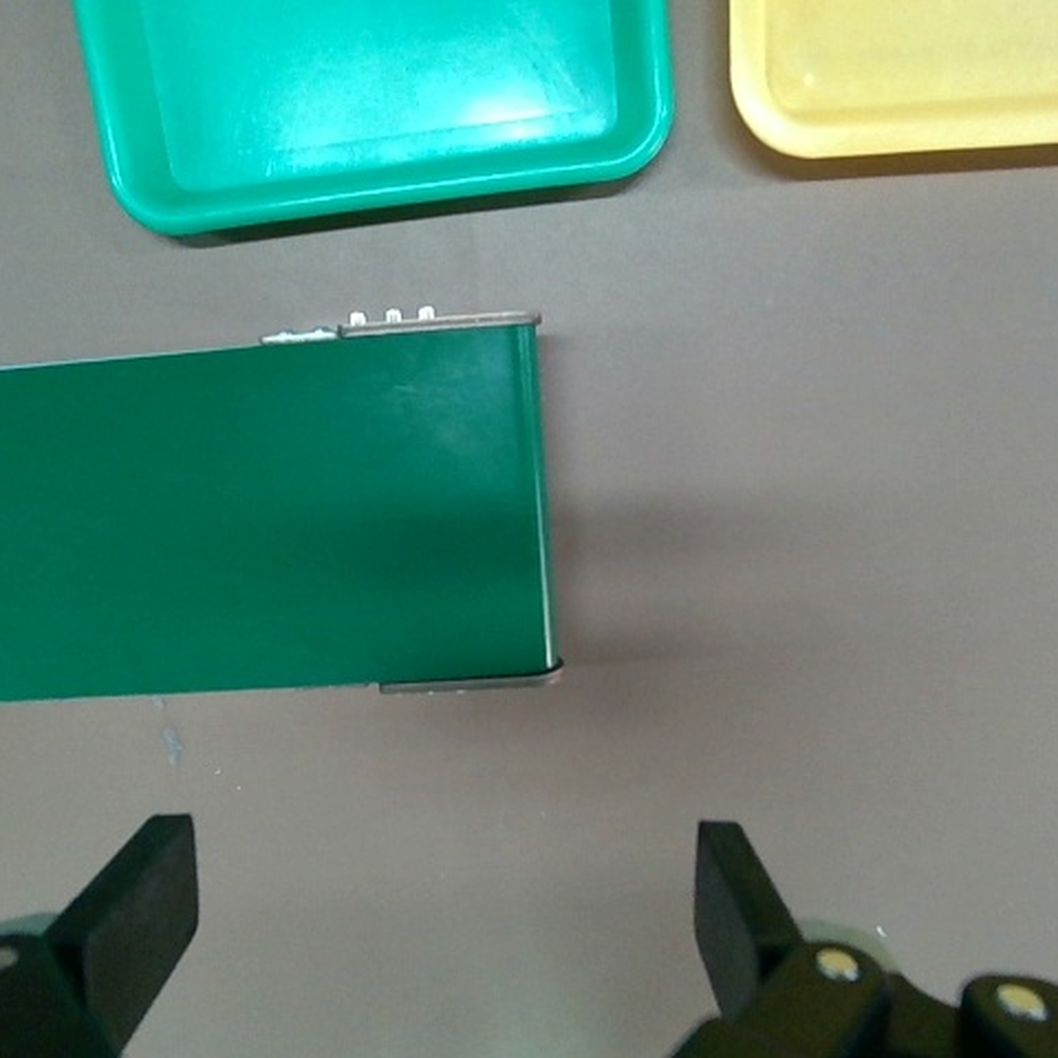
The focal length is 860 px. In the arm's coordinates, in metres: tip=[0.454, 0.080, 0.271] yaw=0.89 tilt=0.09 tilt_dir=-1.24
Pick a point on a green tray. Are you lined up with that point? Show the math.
Green tray: at (247, 111)
Going straight down, the gripper lands at: (502, 580)
Gap right in the picture ≈ -0.118 m
Gap up in the picture ≈ 0.209 m
Picture right, in the arm's axes = (cos(yaw), sin(yaw)) = (cos(0.89), sin(0.89)) = (0.629, 0.777)
Picture up, in the arm's axes = (-sin(yaw), cos(yaw)) = (-0.777, 0.629)
Move = gap right * picture right + gap up * picture up = -0.118 * (0.629, 0.777) + 0.209 * (-0.777, 0.629) = (-0.237, 0.040) m
Goal = tip + move = (0.454, 0.080) + (-0.237, 0.040) = (0.217, 0.120) m
Distance to move = sqrt((-0.237)^2 + 0.040^2) = 0.240 m
Lined up (within 0.02 m)? 0.240 >= 0.02, so no
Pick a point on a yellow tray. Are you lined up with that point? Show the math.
Yellow tray: at (836, 78)
Going straight down, the gripper lands at: (502, 580)
Gap right in the picture ≈ 0.151 m
Gap up in the picture ≈ 0.217 m
Picture right, in the arm's axes = (cos(yaw), sin(yaw)) = (cos(0.89), sin(0.89)) = (0.629, 0.777)
Picture up, in the arm's axes = (-sin(yaw), cos(yaw)) = (-0.777, 0.629)
Move = gap right * picture right + gap up * picture up = 0.151 * (0.629, 0.777) + 0.217 * (-0.777, 0.629) = (-0.074, 0.254) m
Goal = tip + move = (0.454, 0.080) + (-0.074, 0.254) = (0.380, 0.334) m
Distance to move = sqrt((-0.074)^2 + 0.254^2) = 0.265 m
Lined up (within 0.02 m)? 0.265 >= 0.02, so no
